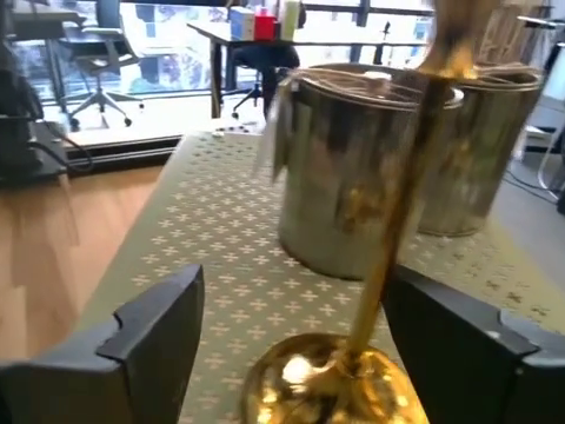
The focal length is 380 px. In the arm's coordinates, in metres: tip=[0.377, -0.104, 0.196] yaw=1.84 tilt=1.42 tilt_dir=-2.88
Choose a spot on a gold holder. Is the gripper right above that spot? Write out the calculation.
Gold holder: pixel (323, 378)
Spot straight below the gripper: (288, 372)
Gap right in the image ~ 0.011 m
Gap up in the image ~ -0.004 m
Image right, in the arm's axes = (cos(yaw), sin(yaw)) = (cos(1.84), sin(1.84)) = (-0.266, 0.964)
Image up, in the arm's axes = (-sin(yaw), cos(yaw)) = (-0.964, -0.266)
Move = gap right * image right + gap up * image up = 0.011 * (-0.266, 0.964) + (-0.004) * (-0.964, -0.266) = (0.001, 0.012) m
New position = tip + move = (0.377, -0.104) + (0.001, 0.012) = (0.378, -0.092) m
Distance to move = sqrt(0.001**2 + 0.012**2) = 0.012 m
Lined up (within 0.02 m)? 0.012 < 0.02, so yes
